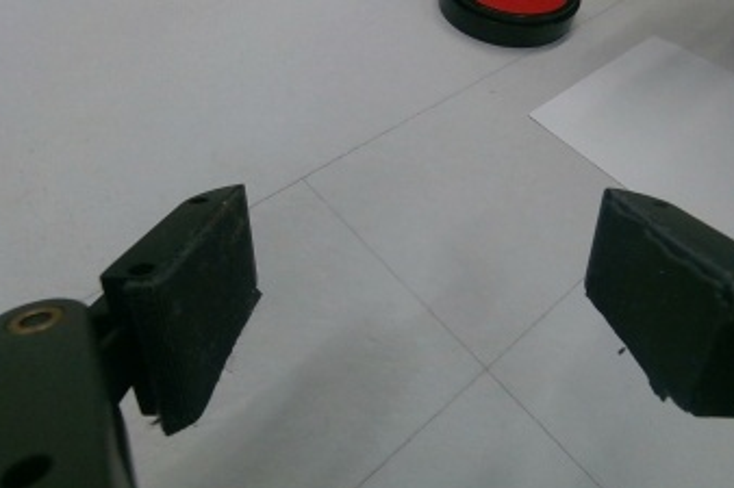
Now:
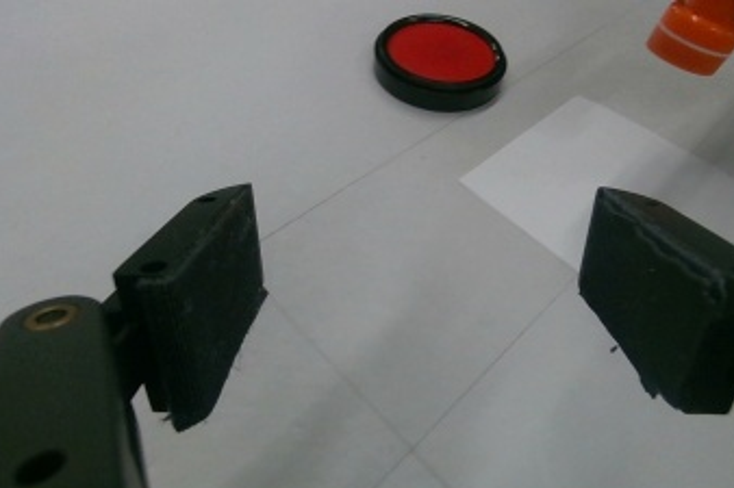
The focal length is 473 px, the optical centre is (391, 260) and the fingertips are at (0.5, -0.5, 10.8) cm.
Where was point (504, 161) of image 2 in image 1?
[578, 97]
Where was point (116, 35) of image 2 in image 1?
out of view
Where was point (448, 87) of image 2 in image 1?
[520, 19]
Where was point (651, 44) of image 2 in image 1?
out of view
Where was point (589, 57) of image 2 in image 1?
out of view
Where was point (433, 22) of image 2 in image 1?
out of view
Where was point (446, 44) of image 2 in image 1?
out of view
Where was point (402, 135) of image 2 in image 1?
[469, 69]
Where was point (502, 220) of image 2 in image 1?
[576, 155]
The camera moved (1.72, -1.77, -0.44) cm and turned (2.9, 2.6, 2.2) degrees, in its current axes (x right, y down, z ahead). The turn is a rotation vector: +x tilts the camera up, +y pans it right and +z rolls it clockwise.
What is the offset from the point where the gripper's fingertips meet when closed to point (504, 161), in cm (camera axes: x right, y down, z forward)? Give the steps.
In image 1: (578, 97)
Lens distortion: small
Corrected for the turn = (578, 97) rotated by (-2.9, -2.6, -2.2) degrees = (545, 119)
Disparity in y = 119 − 161 = -42 px
Pixels from centre = 119 − 260 = -141 px
Depth = (focal length × move down − pixels from centre × move ahead) ÷ disparity = (473 × (-1.77) − (-141) × (-0.44)) ÷ (-42) = (-837.21 − 62.04) ÷ (-42) = -899.25 ÷ (-42) = 21.4 cm
Right of the camera = (x − centre x) × depth ÷ focal length = (504 − 391) × 21.4 ÷ 473 = 5.1 cm
Down from the camera = (y − centre y) × depth ÷ focal length = (161 − 260) × 21.4 ÷ 473 = -4.5 cm
Offset = (right, down, depth) − fingertips = (5.1, -4.5, 21.4) − (0.5, -0.5, 10.8) = (4.6, -4.0, 10.6) cm
Between the fingers? no
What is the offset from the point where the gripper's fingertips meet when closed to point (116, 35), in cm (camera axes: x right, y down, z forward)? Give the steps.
In image 1: out of view, so can't triangulate
Depth by eye ≈ 24.6 cm
Right of the camera ≈ -14.5 cm
Down from the camera ≈ -11.9 cm
Offset = (right, down, depth) − fingertips = (-14.5, -11.9, 24.6) − (0.5, -0.5, 10.8) = (-15.0, -11.4, 13.8) cm
Between the fingers? no
